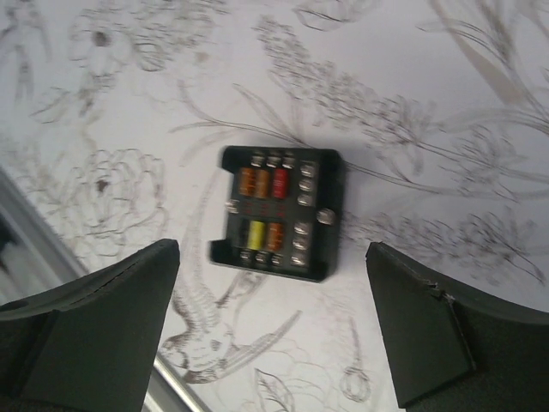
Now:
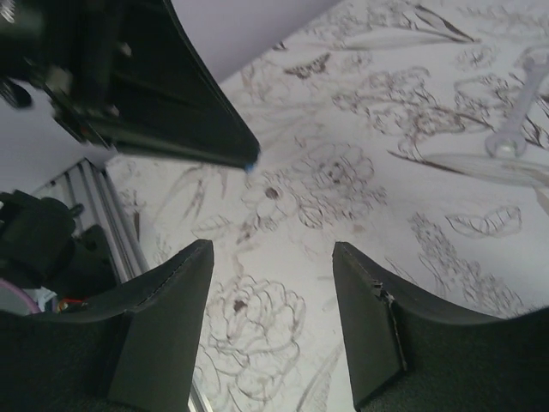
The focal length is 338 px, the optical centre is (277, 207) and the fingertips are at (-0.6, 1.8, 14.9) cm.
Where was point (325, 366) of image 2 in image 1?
[193, 222]
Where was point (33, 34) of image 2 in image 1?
out of view
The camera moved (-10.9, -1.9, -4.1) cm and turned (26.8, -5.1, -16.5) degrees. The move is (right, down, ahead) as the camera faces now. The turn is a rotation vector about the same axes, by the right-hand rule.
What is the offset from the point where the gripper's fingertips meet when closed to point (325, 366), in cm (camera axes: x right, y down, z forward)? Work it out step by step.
Match in image 1: (193, 222)
Lens distortion: small
Corrected for the turn = (193, 222) rotated by (-26.8, 5.1, 16.5) degrees = (191, 368)
Disparity in x = 191 - 325 = -134 px
Pixels from centre = 191 - 277 = -86 px
Depth = (focal length · move right - pixels from centre · move ahead) / disparity = (338 · (-10.9) - (-86) · (-4.1)) / (-134) = (-3684.2 - 352.6) / (-134) = -4036.8 / (-134) = 30.1 cm
Right of the camera = (x - centre x) · depth / focal length = (325 - 277) · 30.1 / 338 = 4.3 cm
Down from the camera = (y - centre y) · depth / focal length = (366 - 207) · 30.1 / 338 = 14.2 cm
Offset = (right, down, depth) - fingertips = (4.3, 14.2, 30.1) - (-0.6, 1.8, 14.9) = (4.9, 12.4, 15.2) cm
Between the fingers? no
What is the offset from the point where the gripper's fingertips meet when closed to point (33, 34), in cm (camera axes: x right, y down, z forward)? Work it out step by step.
Match in image 1: out of view, so can't triangulate
Depth by eye ≈ 14.3 cm
Right of the camera = (x - centre x) · depth / focal length = (33 - 277) · 14.3 / 338 = -10.3 cm
Down from the camera = (y - centre y) · depth / focal length = (34 - 207) · 14.3 / 338 = -7.3 cm
Offset = (right, down, depth) - fingertips = (-10.3, -7.3, 14.3) - (-0.6, 1.8, 14.9) = (-9.7, -9.1, -0.6) cm
Between the fingers? no
